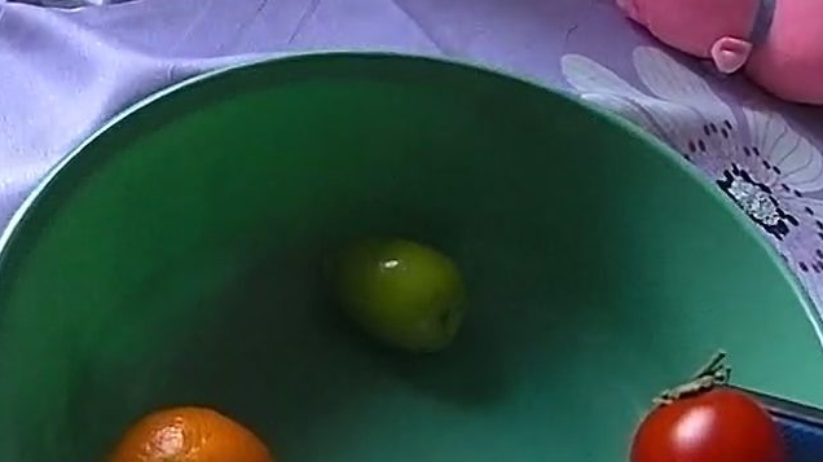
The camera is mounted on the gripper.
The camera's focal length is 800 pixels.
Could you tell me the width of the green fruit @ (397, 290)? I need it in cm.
Maybe 4.1cm.
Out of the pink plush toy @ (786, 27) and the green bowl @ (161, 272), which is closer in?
the green bowl
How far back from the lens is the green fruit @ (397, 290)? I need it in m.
Roughly 0.234m.
